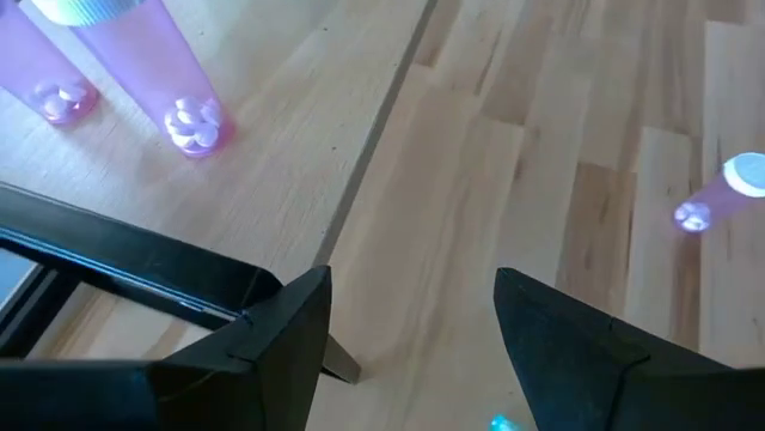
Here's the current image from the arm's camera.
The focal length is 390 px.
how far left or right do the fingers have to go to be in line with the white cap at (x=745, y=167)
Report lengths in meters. 0.196m right, roughly.
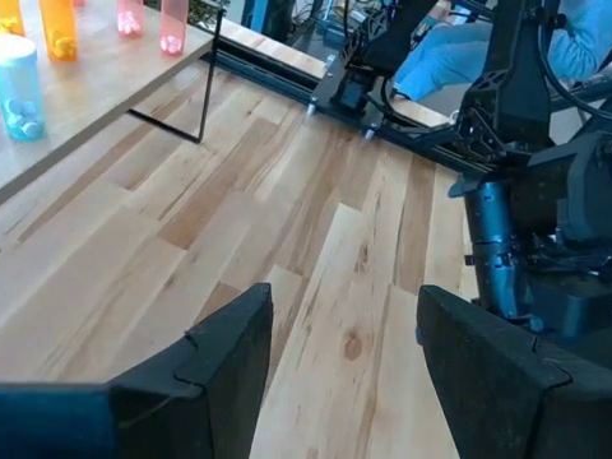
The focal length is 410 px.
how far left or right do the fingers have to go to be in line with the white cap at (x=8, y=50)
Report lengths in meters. 0.191m left, roughly.
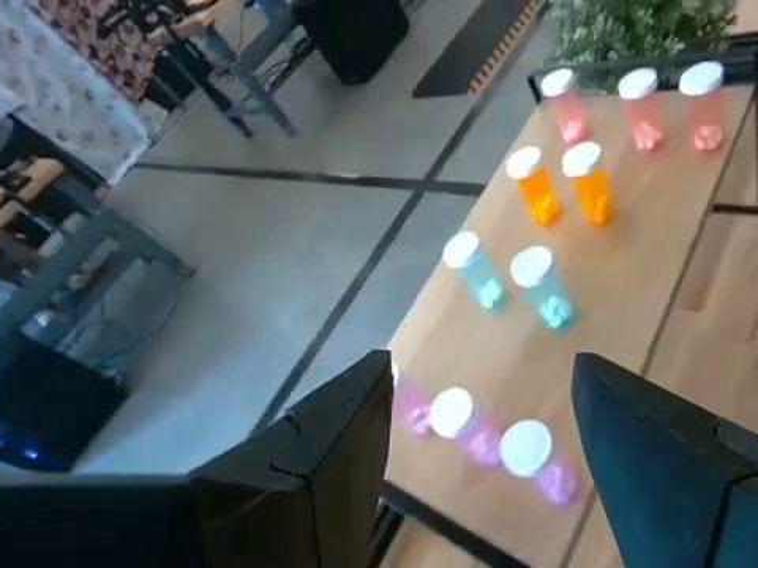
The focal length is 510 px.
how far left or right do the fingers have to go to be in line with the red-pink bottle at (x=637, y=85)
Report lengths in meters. 0.131m right, roughly.
